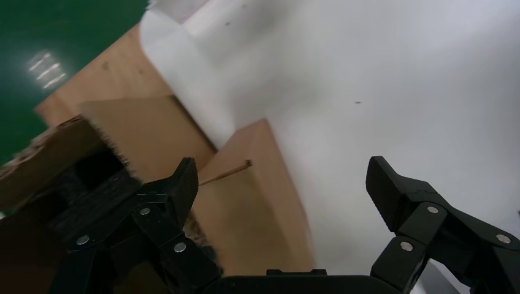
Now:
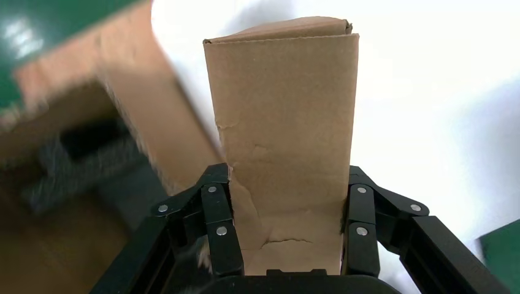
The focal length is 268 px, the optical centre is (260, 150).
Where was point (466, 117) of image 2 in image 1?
[491, 76]
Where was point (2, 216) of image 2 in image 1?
[36, 245]
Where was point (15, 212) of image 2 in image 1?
[47, 240]
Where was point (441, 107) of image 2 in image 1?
[459, 70]
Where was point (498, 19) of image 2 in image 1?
out of view
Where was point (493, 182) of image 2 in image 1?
out of view
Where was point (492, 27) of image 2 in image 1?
out of view
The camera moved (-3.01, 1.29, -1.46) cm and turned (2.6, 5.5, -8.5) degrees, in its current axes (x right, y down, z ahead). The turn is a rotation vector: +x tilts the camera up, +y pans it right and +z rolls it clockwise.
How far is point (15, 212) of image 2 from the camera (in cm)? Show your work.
In image 1: (47, 240)
Lens distortion: small
Without the rotation = (47, 240) rotated by (-2.6, -5.5, 8.5) degrees = (-16, 224)
Parallax in x = -16 - 15 = -31 px
Pixels from centre = -16 - 260 = -276 px
Depth = (focal length · move right - pixels from centre · move ahead) / parallax = (268 · (-3.01) - (-276) · (-1.46)) / (-31) = (-806.68 - 402.96) / (-31) = -1209.64 / (-31) = 39.0 cm
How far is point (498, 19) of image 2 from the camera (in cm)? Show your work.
In image 1: out of view, so can't triangulate
Depth by eye ≈ 41.3 cm
